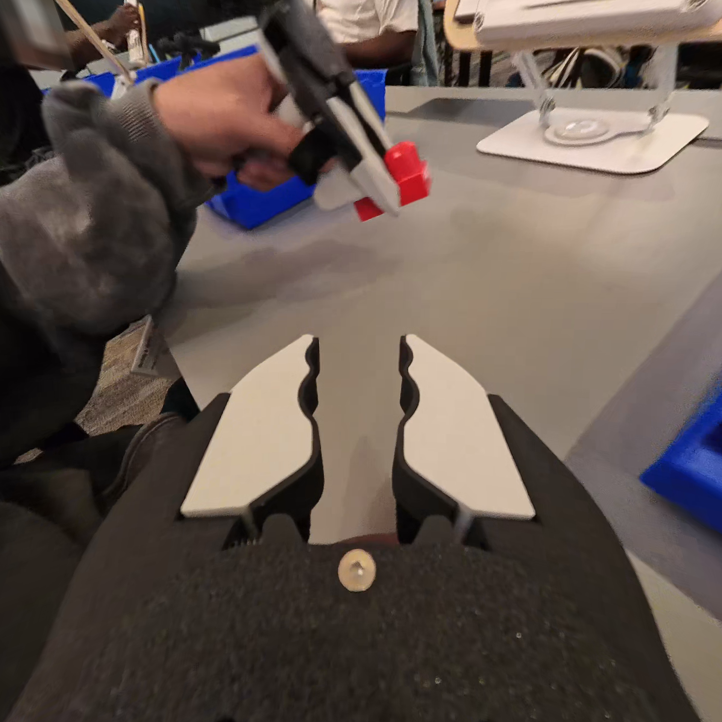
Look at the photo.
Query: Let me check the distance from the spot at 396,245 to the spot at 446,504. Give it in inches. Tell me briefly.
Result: Just about 12.3 in.
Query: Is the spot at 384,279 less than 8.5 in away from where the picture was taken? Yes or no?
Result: no
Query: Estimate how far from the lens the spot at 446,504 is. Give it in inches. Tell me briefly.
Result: Approximately 2.5 in.
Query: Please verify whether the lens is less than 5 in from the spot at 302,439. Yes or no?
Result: yes
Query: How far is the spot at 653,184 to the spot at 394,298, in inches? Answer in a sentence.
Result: They're about 11.7 in apart.
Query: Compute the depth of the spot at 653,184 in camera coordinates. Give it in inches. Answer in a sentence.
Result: That's 12.3 in.
